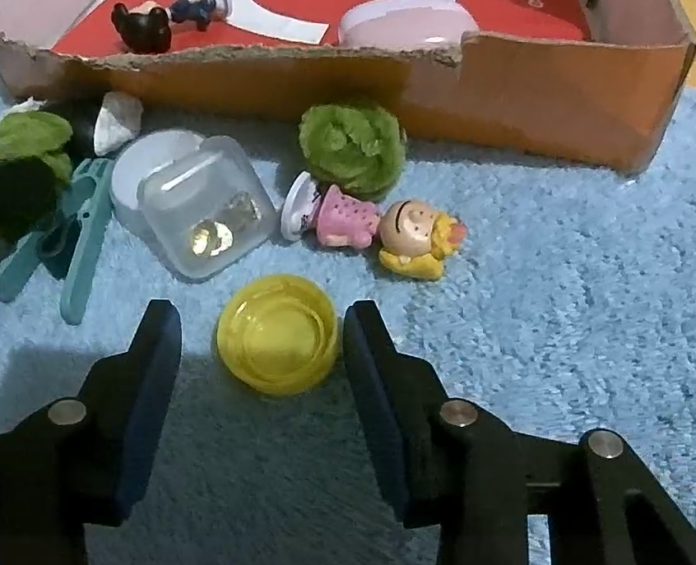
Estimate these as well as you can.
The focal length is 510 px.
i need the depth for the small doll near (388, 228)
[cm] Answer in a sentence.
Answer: The z-distance from the camera to the small doll near (388, 228) is 13.9 cm.
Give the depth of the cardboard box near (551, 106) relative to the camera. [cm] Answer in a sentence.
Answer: The estimated depth of the cardboard box near (551, 106) from the camera is 13.2 cm.
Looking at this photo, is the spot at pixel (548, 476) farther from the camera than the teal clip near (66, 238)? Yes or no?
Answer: No.
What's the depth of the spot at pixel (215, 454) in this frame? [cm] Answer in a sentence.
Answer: The z-distance from the camera to the spot at pixel (215, 454) is 11.9 cm.
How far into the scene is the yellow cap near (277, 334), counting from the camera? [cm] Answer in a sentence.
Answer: The camera is separated from the yellow cap near (277, 334) by 12.7 cm.
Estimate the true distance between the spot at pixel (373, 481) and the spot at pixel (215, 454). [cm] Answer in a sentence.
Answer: The spot at pixel (215, 454) lies at a distance from the spot at pixel (373, 481) of about 3.9 cm.
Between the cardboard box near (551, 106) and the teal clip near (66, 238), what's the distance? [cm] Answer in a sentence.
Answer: In the real scene, the cardboard box near (551, 106) and the teal clip near (66, 238) are separated by 15.5 cm, point to point.
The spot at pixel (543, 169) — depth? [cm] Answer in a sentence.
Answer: The picture puts the spot at pixel (543, 169) at a depth of 15.7 cm.
